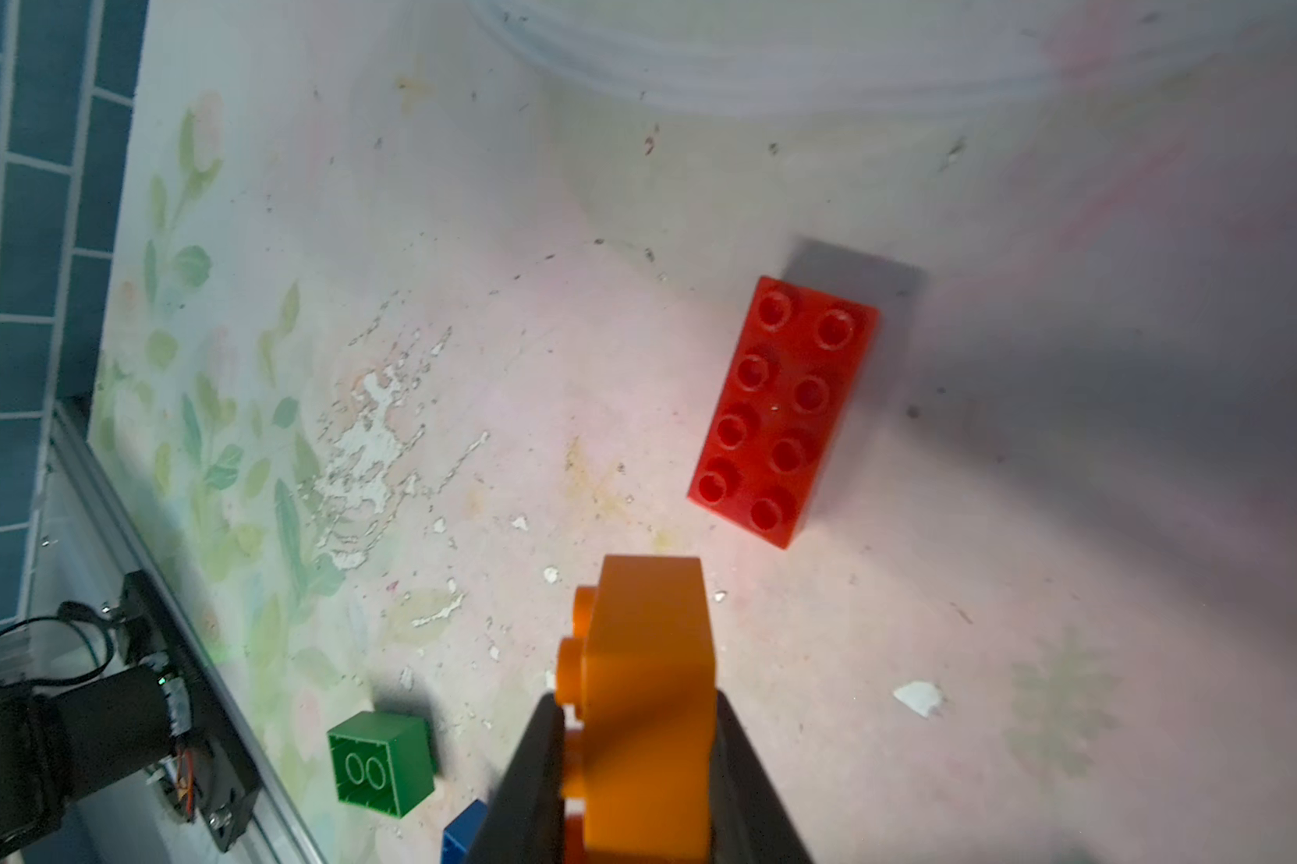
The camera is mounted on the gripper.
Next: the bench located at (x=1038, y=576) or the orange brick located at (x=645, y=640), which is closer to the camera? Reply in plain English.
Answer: Of the bench located at (x=1038, y=576) and the orange brick located at (x=645, y=640), the lower depth value goes to the orange brick.
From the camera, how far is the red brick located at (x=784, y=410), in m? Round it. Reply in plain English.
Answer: In camera coordinates, the red brick located at (x=784, y=410) has a depth of 0.14 metres.
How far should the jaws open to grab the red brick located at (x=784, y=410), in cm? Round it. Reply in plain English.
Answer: The red brick located at (x=784, y=410) is approximately 3 centimetres in width.
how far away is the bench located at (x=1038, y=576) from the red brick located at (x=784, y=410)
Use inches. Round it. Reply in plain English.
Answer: A string stretched from the red brick located at (x=784, y=410) to the bench located at (x=1038, y=576) would measure 3 inches.
